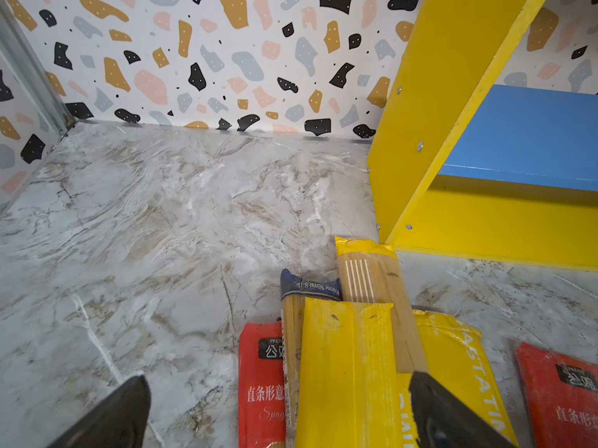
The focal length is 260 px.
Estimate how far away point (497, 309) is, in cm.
34.3
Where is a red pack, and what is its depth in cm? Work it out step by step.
Position in the image: (260, 385)
Edges: (238, 391), (284, 391)
Apparent size = 284 - 238 = 46 px
Actual size: about 4.5 cm
Depth = focal length * actual size / apparent size = 260 * 4.5 / 46 = 25.4 cm
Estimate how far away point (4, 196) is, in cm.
44.7
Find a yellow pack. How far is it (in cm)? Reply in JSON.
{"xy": [344, 382], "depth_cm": 21.3}
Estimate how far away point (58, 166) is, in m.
0.44
